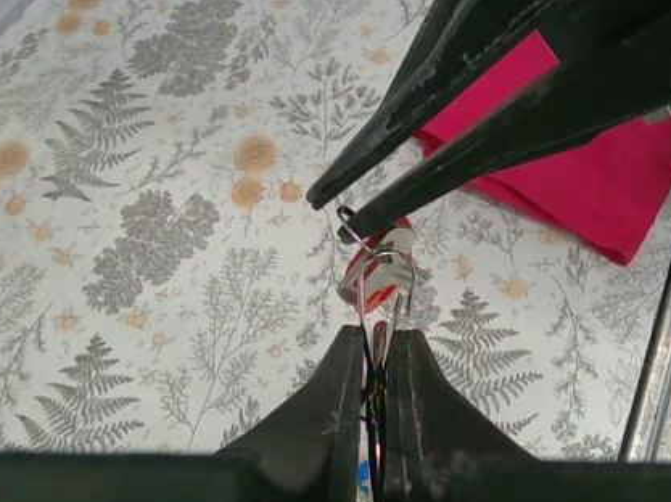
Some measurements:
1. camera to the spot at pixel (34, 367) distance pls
about 51.1 centimetres
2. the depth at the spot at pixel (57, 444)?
about 48.0 centimetres
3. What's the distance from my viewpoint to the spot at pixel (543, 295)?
about 48.0 centimetres
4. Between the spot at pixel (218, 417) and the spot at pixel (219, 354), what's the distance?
about 4.9 centimetres
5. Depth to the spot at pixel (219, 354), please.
about 49.5 centimetres
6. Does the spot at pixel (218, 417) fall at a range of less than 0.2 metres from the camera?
no
